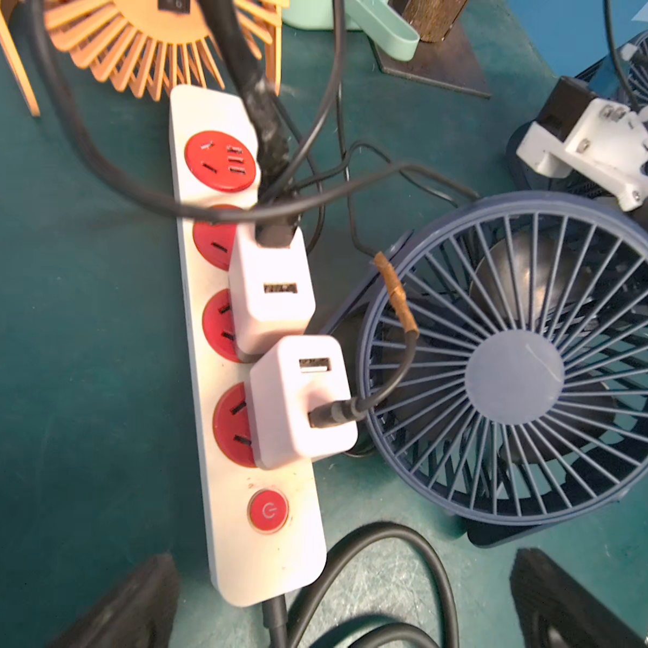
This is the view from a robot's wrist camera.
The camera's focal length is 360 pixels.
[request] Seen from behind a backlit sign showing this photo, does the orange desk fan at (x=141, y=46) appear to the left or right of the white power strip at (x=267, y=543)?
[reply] right
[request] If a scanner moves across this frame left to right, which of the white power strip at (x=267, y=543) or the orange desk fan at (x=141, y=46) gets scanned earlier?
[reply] the orange desk fan
